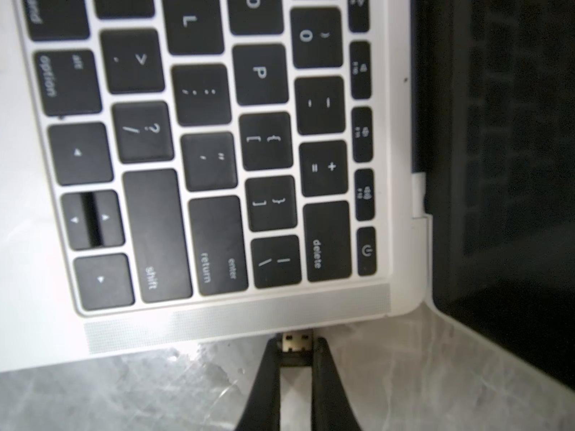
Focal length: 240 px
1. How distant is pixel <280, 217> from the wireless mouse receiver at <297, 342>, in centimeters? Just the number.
4
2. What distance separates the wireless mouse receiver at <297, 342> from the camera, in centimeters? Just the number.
9
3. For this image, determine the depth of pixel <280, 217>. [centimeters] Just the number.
7
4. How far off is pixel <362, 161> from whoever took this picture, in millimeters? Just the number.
76
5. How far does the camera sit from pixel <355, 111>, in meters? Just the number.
0.07
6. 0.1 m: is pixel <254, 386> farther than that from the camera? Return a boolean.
False
